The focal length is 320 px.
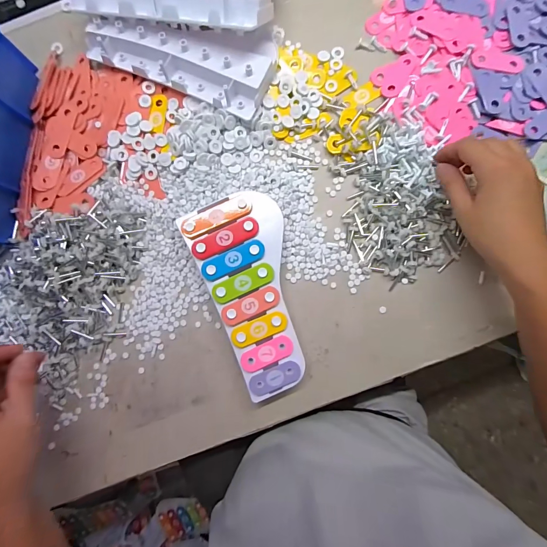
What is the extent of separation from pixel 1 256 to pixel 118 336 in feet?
0.627

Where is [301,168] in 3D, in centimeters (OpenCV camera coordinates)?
(3.5, -13.4, 40.5)

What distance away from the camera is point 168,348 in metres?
0.399

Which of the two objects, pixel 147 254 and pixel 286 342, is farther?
pixel 147 254

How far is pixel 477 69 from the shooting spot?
39.2cm

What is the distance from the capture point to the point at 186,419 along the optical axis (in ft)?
1.304

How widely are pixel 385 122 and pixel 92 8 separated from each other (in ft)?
1.223

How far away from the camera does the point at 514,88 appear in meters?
0.396

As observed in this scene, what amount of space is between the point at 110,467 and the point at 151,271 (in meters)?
0.245

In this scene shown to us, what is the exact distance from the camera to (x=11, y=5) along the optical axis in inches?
16.26

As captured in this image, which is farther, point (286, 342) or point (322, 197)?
point (322, 197)

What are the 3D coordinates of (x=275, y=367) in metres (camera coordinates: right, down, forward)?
(0.002, 0.105, 0.359)

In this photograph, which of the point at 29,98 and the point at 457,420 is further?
the point at 457,420

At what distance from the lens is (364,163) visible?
0.395 meters

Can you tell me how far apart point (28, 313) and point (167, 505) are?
0.820m

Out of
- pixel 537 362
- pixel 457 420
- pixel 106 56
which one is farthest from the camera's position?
pixel 457 420

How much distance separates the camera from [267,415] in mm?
392

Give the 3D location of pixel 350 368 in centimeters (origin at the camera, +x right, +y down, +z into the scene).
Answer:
(9.3, 11.5, 39.5)

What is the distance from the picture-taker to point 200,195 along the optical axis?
1.290ft

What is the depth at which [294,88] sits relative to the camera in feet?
1.304

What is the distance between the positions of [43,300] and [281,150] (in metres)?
0.347

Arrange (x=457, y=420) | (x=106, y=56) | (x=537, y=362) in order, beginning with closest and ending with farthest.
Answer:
1. (x=537, y=362)
2. (x=106, y=56)
3. (x=457, y=420)

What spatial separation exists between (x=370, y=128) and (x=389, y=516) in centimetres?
39.6
